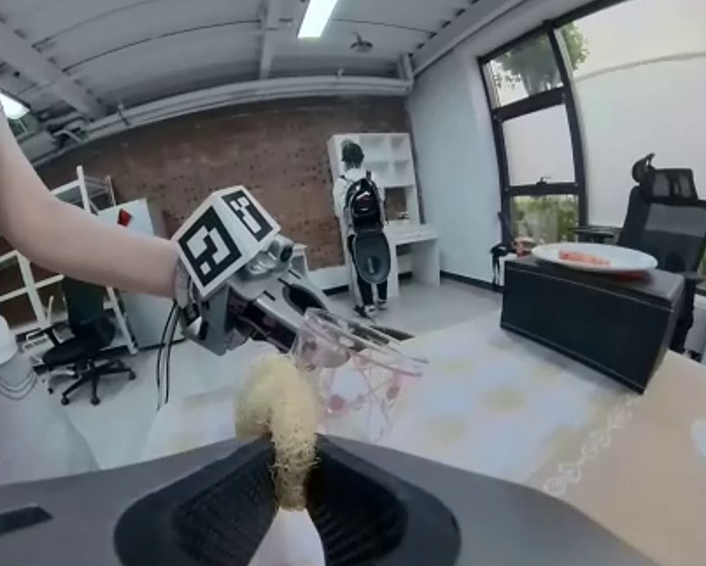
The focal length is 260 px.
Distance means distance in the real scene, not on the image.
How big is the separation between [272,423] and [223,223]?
159 millimetres

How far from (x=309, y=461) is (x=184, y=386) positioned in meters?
1.973

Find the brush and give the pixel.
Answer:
(279, 403)

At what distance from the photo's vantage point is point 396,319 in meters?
2.447

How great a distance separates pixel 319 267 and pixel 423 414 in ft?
10.400

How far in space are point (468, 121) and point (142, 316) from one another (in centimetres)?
396.8

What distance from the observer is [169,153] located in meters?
2.426

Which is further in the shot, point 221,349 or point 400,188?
point 400,188

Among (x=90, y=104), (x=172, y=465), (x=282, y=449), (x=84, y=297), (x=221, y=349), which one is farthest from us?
(x=90, y=104)

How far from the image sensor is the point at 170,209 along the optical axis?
2539 mm

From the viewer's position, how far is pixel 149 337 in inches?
83.03

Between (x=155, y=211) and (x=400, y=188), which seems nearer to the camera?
(x=155, y=211)

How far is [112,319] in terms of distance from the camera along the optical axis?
1.911m

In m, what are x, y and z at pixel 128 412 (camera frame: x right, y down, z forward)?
(-1.448, 0.853, 1.223)

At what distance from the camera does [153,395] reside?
56.22 inches

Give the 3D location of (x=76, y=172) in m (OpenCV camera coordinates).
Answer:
(-3.136, -1.430, 1.968)

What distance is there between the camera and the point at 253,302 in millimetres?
211

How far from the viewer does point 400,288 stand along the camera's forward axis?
338.7 centimetres
